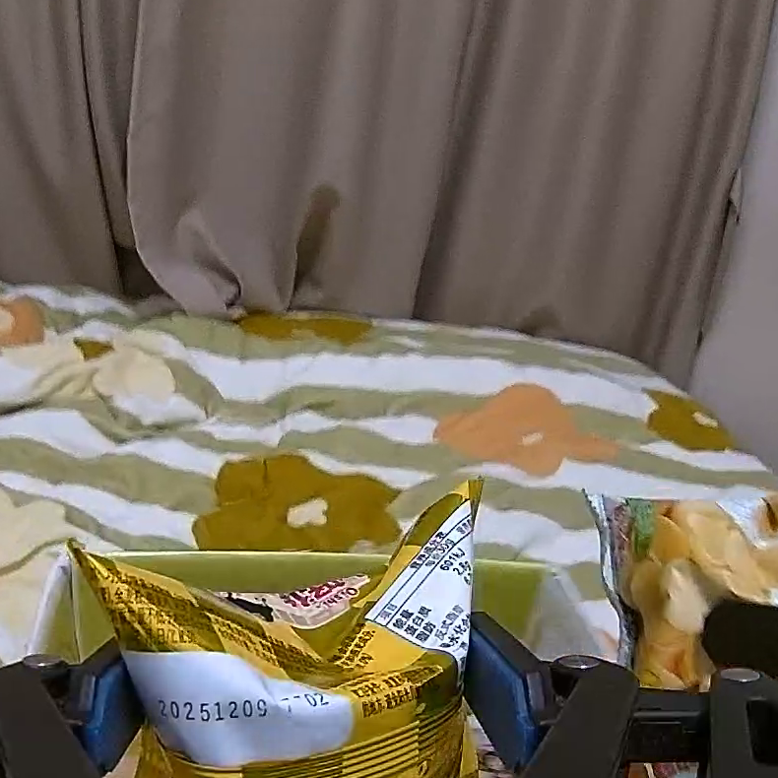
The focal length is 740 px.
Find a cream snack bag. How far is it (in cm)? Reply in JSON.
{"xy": [305, 725], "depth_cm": 10.8}
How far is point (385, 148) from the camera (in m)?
1.21
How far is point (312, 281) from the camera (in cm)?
133.4
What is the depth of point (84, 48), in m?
1.04
